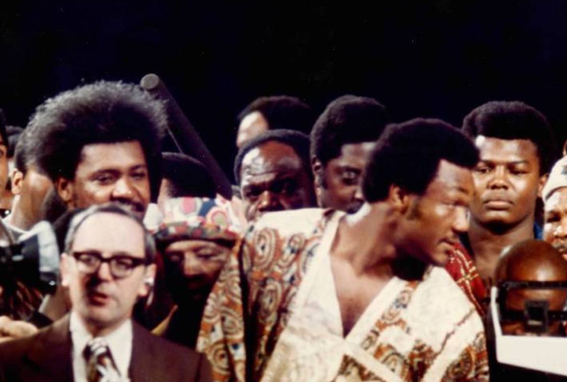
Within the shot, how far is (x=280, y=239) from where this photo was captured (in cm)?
570

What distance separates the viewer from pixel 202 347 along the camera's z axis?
18.3ft

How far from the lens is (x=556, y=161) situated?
21.0 ft

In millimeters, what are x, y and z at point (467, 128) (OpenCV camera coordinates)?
(607, -206, 6270)

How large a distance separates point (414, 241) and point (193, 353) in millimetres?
727

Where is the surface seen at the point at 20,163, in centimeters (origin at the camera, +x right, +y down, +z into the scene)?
(-83, -9, 598)

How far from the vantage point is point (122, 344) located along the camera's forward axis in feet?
18.2

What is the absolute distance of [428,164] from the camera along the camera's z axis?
5.54 meters

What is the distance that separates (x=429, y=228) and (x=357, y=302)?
32 centimetres

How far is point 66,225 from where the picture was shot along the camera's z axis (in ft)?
18.2

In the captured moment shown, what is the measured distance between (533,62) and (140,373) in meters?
1.96

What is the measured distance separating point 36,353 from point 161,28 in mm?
1354

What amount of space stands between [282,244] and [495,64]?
1.28 m

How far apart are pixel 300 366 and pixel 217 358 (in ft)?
0.80

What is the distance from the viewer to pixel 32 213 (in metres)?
5.95

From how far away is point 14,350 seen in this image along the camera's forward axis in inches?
218

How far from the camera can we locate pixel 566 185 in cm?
640

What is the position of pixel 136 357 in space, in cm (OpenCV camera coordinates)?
(-43, 49, 556)
